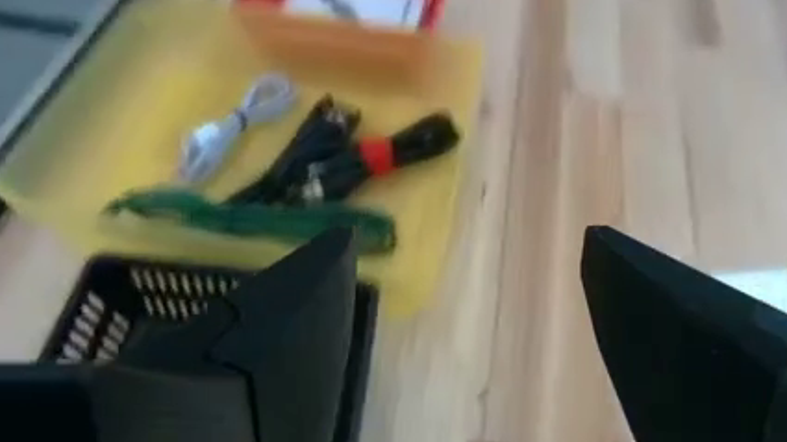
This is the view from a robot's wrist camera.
Question: If only the left half of the picture were kept, would the part of the black basket at pixel 132,293 be cropped out? Answer in JSON.
Answer: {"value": "no"}

Question: Would you be wrong to say the yellow bin at pixel 162,78 is in neither the centre nor the right of the picture? Answer in JSON.
Answer: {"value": "no"}

